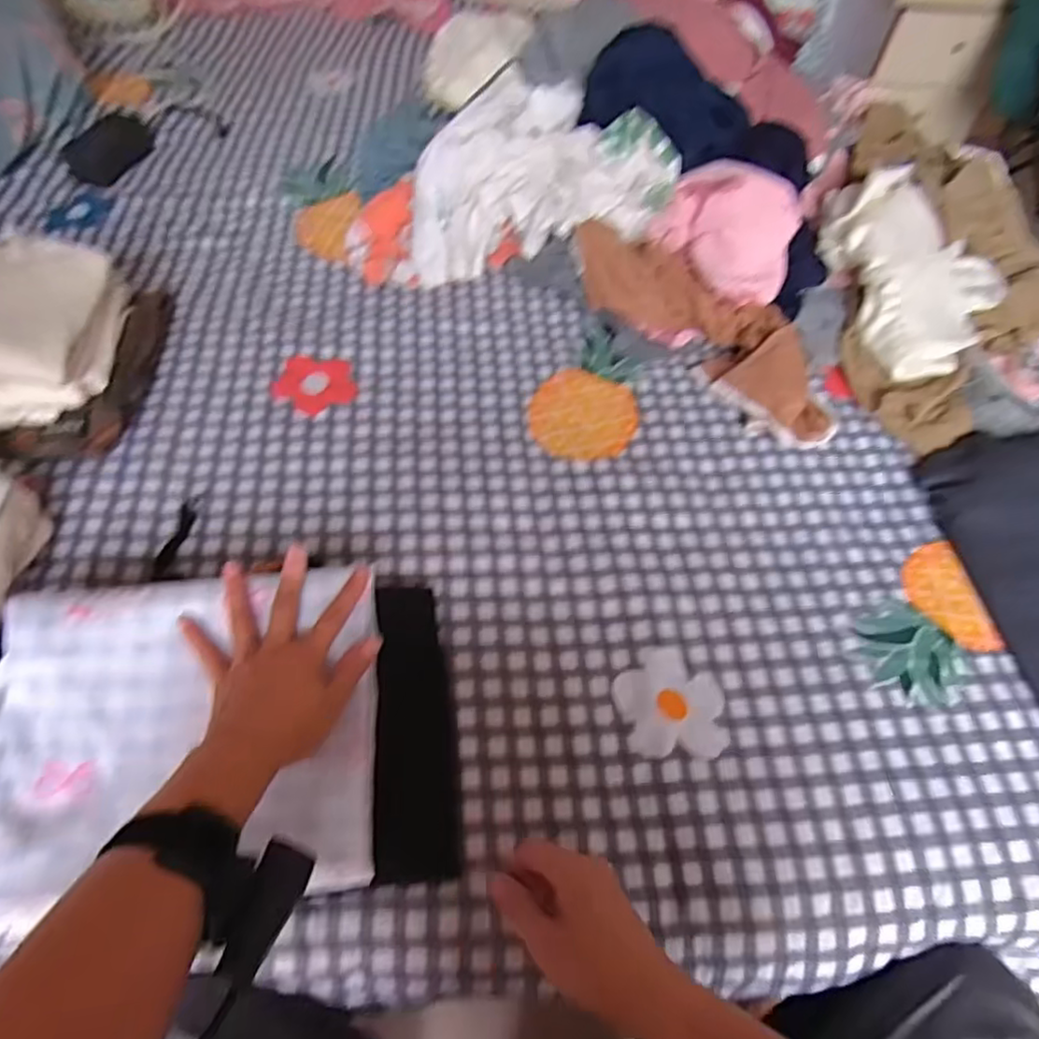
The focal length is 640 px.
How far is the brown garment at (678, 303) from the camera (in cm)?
74.2
